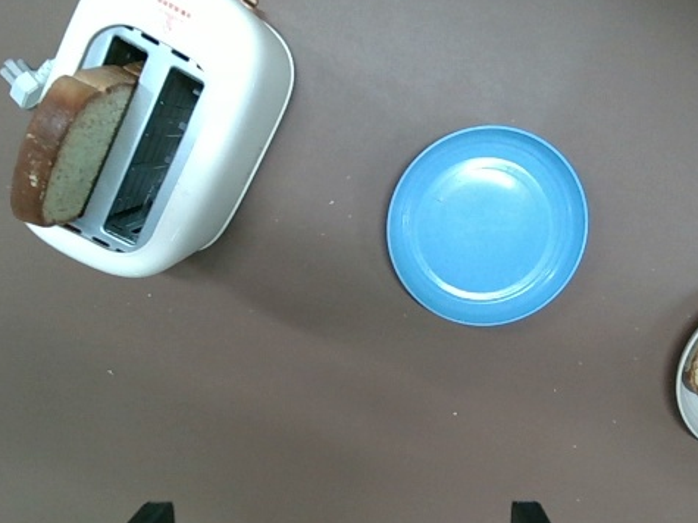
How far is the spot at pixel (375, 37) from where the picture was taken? Approx. 0.547 meters
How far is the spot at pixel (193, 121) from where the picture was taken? Approx. 0.405 meters
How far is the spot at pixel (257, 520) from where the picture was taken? Approx. 0.663 meters
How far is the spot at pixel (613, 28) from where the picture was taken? Approx. 0.538 meters
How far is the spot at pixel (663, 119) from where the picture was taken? Approx. 0.554 meters
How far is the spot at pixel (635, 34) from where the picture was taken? Approx. 0.538 meters
